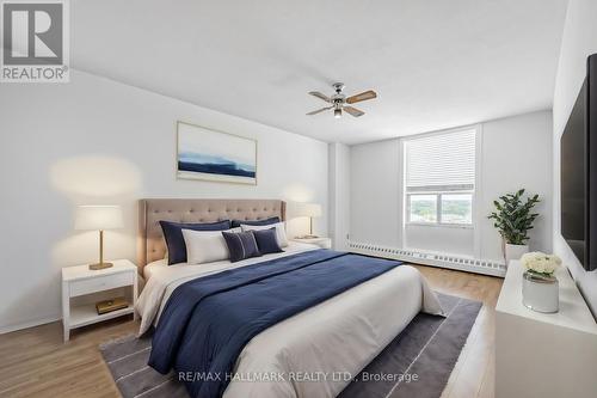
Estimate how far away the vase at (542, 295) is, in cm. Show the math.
Edge pixels: (541, 276), (541, 313)
True size ≈ 20.5 cm
Size in pixels = 313 - 276 = 37 px
Focal length ≈ 260 px
Depth = focal length · true size / size in pixels = 260 · 20.5 / 37 = 144.1 cm
